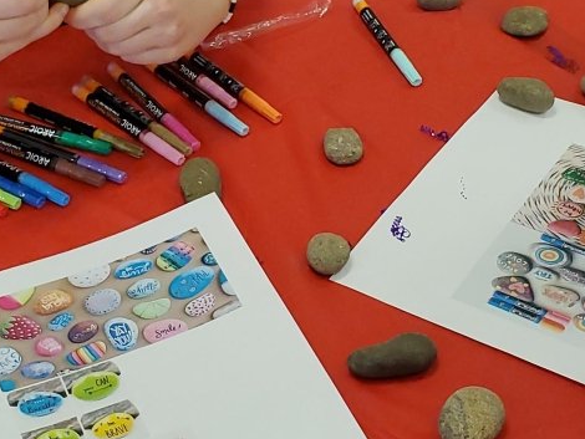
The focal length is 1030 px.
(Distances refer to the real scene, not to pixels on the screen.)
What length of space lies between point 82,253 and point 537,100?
44 centimetres

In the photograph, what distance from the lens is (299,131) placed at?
0.97 metres

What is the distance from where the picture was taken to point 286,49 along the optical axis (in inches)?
42.0

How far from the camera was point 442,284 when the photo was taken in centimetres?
83

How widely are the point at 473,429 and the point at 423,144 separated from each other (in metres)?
0.33

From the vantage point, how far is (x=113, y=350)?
0.80m

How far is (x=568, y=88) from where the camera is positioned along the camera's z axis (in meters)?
1.00

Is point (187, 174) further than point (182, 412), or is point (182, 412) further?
point (187, 174)

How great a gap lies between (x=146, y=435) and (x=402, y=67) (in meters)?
0.47

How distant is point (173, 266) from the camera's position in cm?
86

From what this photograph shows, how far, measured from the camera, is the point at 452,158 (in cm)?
94

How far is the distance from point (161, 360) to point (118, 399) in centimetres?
4

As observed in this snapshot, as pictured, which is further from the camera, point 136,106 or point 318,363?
point 136,106

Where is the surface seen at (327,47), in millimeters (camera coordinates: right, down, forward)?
(37, -178, 1061)

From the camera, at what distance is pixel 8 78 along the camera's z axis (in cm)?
104

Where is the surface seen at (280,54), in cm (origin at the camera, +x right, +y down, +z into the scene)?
(-1, -17, 106)

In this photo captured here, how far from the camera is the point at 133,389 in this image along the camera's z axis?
0.77m

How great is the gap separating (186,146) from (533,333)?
1.21 ft

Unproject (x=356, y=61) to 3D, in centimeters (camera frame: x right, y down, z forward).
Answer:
(7, -16, 104)

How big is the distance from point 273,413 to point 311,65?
16.6 inches

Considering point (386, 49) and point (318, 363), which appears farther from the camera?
point (386, 49)
